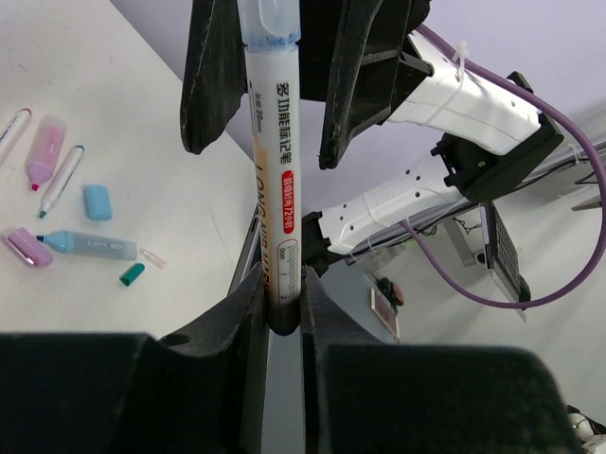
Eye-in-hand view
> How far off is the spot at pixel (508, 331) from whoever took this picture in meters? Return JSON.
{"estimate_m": 1.304}
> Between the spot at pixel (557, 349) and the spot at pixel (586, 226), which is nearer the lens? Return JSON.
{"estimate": "spot at pixel (586, 226)"}
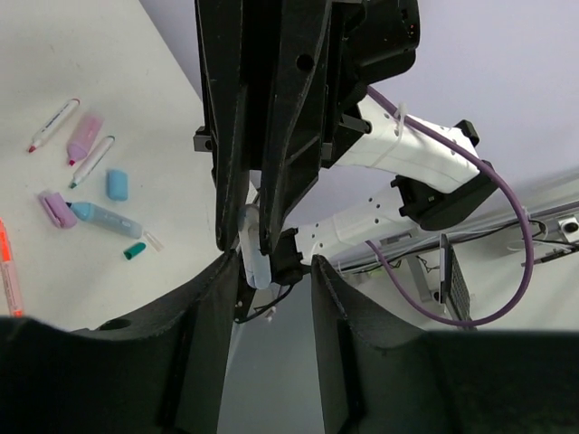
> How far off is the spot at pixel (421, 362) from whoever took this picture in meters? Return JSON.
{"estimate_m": 0.037}
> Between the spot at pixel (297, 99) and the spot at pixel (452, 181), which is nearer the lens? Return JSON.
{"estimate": "spot at pixel (297, 99)"}
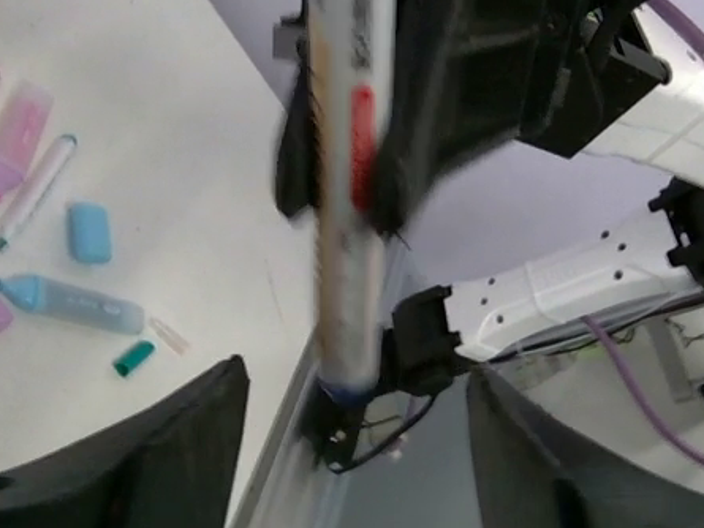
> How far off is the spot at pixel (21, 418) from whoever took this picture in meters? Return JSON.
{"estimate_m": 0.358}
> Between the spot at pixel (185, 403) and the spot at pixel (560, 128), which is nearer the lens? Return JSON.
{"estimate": "spot at pixel (185, 403)"}
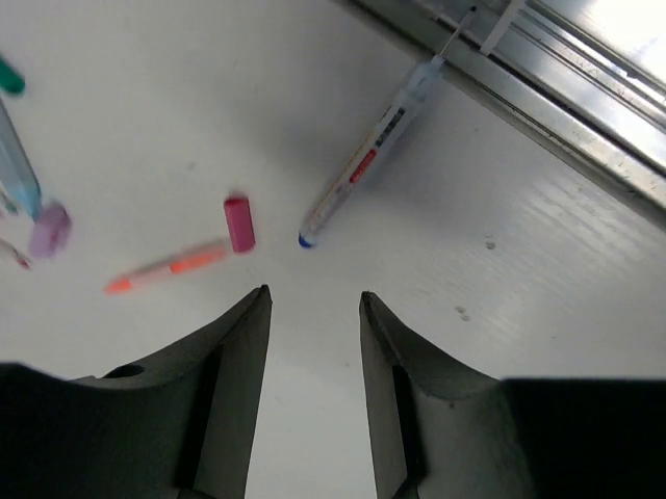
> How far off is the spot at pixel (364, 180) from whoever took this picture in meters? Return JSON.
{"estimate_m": 0.189}
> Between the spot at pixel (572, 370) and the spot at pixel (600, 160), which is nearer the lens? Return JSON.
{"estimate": "spot at pixel (600, 160)"}
